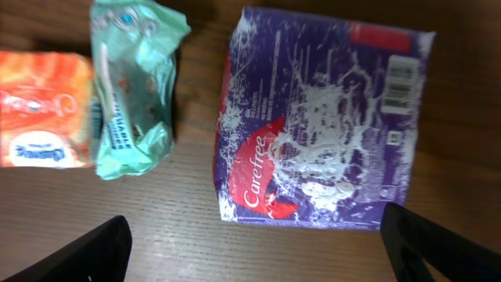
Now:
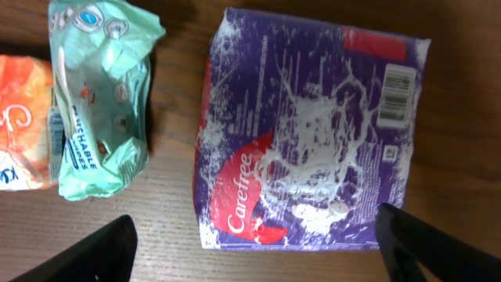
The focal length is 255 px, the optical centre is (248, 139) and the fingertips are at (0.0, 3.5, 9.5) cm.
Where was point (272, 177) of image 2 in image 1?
[284, 157]
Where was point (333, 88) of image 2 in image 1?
[340, 77]
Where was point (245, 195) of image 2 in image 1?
[260, 173]
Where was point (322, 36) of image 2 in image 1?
[329, 30]
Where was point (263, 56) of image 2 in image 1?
[276, 49]
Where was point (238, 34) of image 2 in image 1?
[254, 30]
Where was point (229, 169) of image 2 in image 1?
[246, 149]
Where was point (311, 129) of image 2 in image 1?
[319, 114]
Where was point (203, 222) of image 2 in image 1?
[222, 197]
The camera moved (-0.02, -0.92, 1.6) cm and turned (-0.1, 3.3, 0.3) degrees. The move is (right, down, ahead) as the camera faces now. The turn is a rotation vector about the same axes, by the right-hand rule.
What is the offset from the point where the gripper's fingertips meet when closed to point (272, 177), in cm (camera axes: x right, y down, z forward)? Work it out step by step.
Same point in image 1: (284, 157)
Lens distortion: small
Corrected for the turn = (284, 157) rotated by (0.1, -3.3, -0.3) degrees = (269, 156)
Disparity in y = 156 - 177 = -21 px
Pixels from centre = 156 - 139 = 17 px
Depth = (focal length × move down - pixels from centre × move ahead) / disparity = (255 × (-0.92) - 17 × 1.6) / (-21) = (-234.6 - 27.2) / (-21) = -261.8 / (-21) = 12.5 cm
Right of the camera = (x - centre x) × depth / focal length = (272 - 248) × 12.5 / 255 = 1.2 cm
Down from the camera = (y - centre y) × depth / focal length = (177 - 139) × 12.5 / 255 = 1.9 cm
From the fingertips = (right, down, depth) - fingertips = (1.2, 1.9, 12.5) - (0.0, 3.5, 9.5) = (1.2, -1.6, 3.0) cm
Would the fingertips close on that exact spot? no
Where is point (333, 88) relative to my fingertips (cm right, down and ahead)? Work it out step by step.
Same point in image 1: (340, 77)
Lens distortion: small
Corrected for the turn = (340, 77) rotated by (0.1, -3.3, -0.3) degrees = (323, 77)
Disparity in y = 77 - 88 = -11 px
Pixels from centre = 77 - 139 = -62 px
Depth = (focal length × move down - pixels from centre × move ahead) / disparity = (255 × (-0.92) - (-62) × 1.6) / (-11) = (-234.6 - (-99.2)) / (-11) = -135.4 / (-11) = 12.3 cm
Right of the camera = (x - centre x) × depth / focal length = (333 - 248) × 12.3 / 255 = 4.1 cm
Down from the camera = (y - centre y) × depth / focal length = (88 - 139) × 12.3 / 255 = -2.5 cm
From the fingertips = (right, down, depth) - fingertips = (4.1, -2.5, 12.3) - (0.0, 3.5, 9.5) = (4.1, -6.0, 2.8) cm
Would the fingertips close on that exact spot? no
